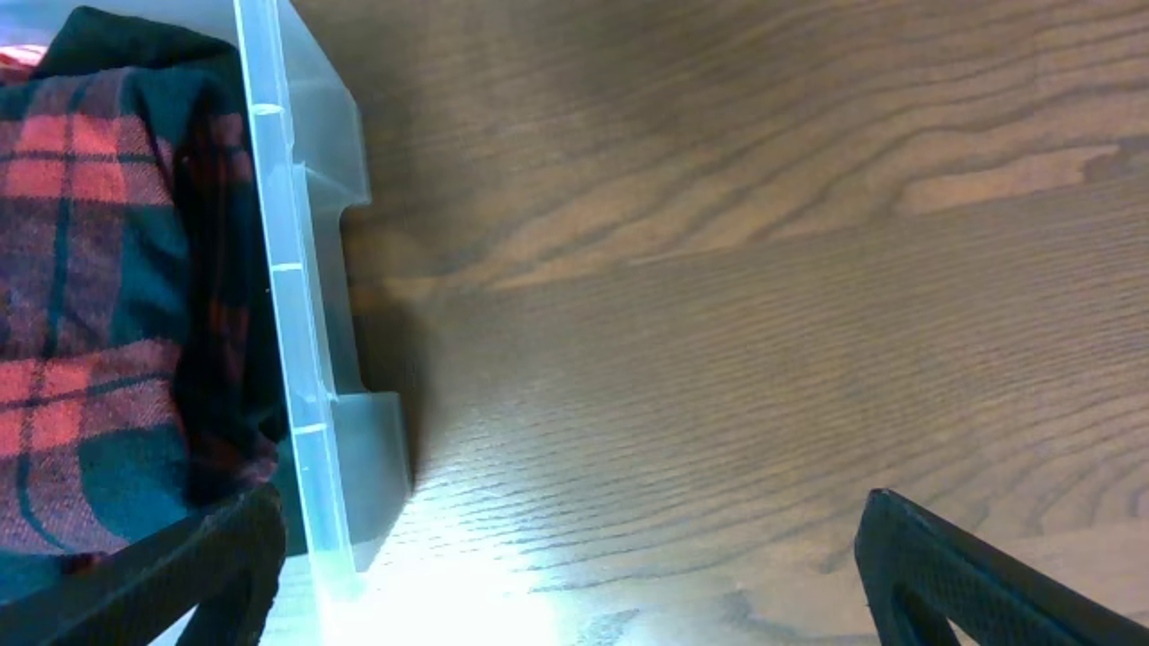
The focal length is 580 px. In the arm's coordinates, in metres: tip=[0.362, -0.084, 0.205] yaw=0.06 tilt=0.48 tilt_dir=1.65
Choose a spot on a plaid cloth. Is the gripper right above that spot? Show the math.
Plaid cloth: at (130, 365)
Going straight down, the gripper lands at: (574, 408)
Error right in the image ~ -0.120 m
Error up in the image ~ 0.025 m
Image right, in the arm's axes = (cos(yaw), sin(yaw)) = (cos(0.06), sin(0.06)) = (0.998, 0.060)
Image up, in the arm's axes = (-sin(yaw), cos(yaw)) = (-0.060, 0.998)
Move = error right * image right + error up * image up = -0.120 * (0.998, 0.060) + 0.025 * (-0.060, 0.998) = (-0.121, 0.018) m
Goal = tip + move = (0.362, -0.084) + (-0.121, 0.018) = (0.241, -0.066) m
Distance to move = sqrt((-0.121)**2 + 0.018**2) = 0.122 m
Lined up (within 0.02 m)? 0.122 >= 0.02, so no
